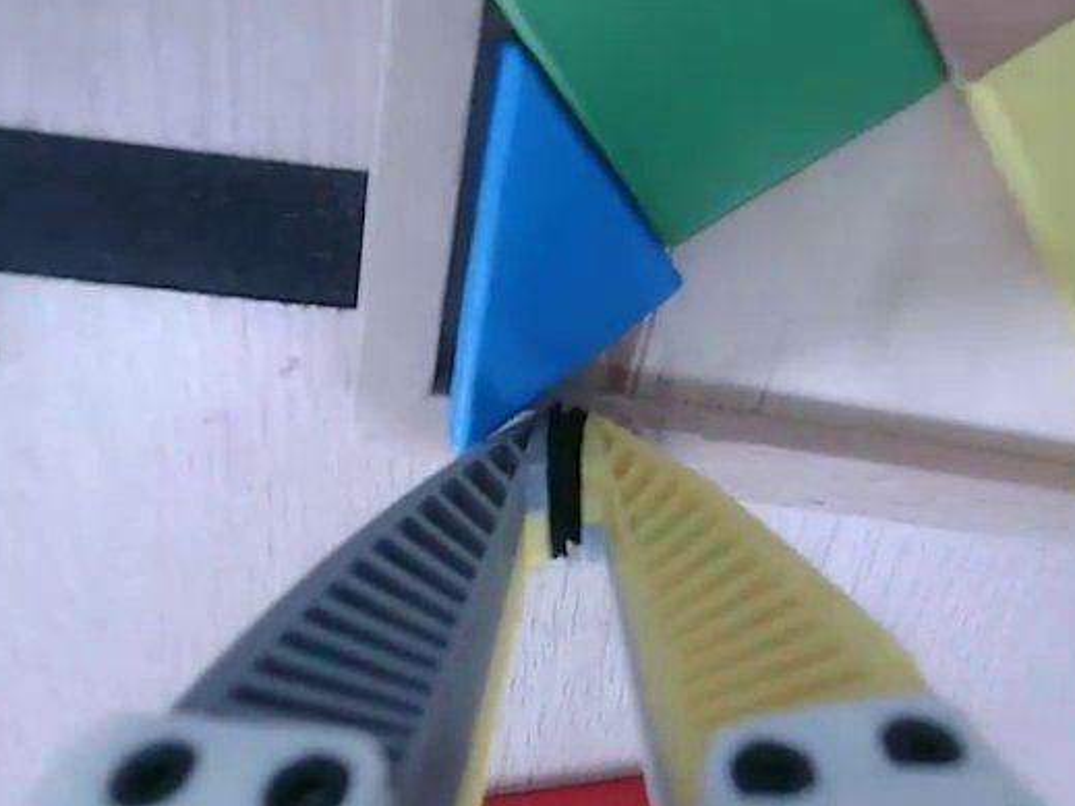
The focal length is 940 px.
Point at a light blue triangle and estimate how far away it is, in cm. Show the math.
Position in the image: (545, 268)
Endpoints: (466, 243), (673, 268)
Size in pixels = sqrt((673 - 466)^2 + (268 - 243)^2) = 209 px
Real size: about 2.4 cm
Distance = focal length * real size / size in pixels = 940 * 2.4 / 209 = 10.8 cm
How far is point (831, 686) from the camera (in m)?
0.082
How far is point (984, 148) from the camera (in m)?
0.111
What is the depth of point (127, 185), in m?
0.107
